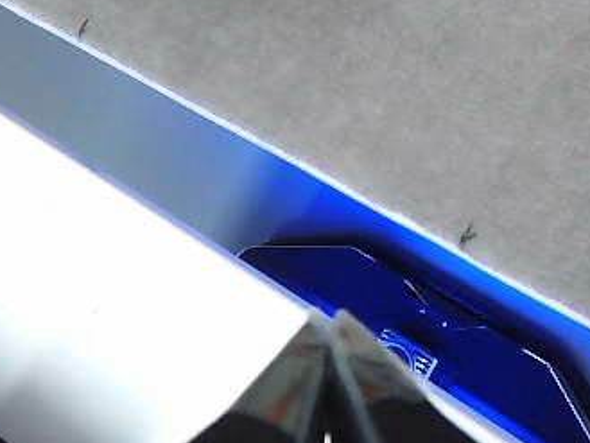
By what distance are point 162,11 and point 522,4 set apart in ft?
0.56

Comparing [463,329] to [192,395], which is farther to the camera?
[463,329]

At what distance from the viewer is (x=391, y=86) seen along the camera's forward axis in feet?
1.13

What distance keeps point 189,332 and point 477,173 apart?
0.14 metres

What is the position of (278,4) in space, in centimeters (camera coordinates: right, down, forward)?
(-0.7, -10.0, 37.0)

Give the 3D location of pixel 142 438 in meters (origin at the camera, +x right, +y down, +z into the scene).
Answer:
(-0.068, 0.097, 0.371)

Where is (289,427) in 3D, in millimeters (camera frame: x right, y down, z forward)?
(-1, 24, 95)

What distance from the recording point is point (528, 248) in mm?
317

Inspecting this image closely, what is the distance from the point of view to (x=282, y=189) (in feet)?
3.83

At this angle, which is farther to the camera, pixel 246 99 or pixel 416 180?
pixel 246 99

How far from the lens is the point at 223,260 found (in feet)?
1.19

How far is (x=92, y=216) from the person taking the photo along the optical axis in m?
0.39

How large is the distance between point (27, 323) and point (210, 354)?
100 mm

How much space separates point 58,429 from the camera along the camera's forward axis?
38.9cm

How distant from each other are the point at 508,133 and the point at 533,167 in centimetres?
1.7

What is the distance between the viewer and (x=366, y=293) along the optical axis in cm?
99.5

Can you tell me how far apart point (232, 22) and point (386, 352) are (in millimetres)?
285

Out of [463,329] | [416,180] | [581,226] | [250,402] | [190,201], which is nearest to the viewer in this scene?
[250,402]

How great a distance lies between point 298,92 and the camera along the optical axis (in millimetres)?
361

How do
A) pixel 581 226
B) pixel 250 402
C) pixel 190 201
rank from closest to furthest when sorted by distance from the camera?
1. pixel 250 402
2. pixel 581 226
3. pixel 190 201

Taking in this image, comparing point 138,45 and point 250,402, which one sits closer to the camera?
point 250,402

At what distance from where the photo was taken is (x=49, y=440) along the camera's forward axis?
1.281 ft

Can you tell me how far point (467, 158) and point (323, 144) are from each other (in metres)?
0.06
